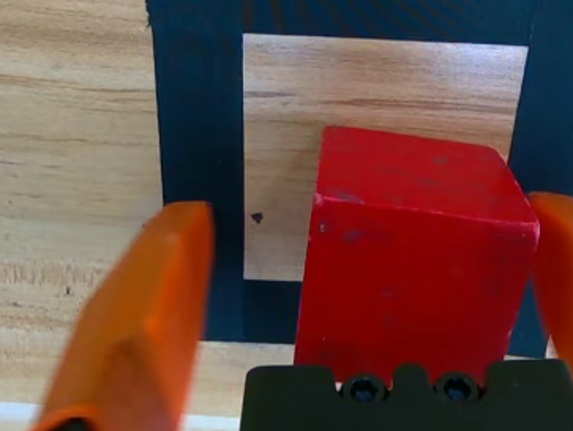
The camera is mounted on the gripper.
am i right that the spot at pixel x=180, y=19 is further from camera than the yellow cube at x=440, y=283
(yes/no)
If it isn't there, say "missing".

missing

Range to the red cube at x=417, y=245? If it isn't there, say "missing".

0.105 metres

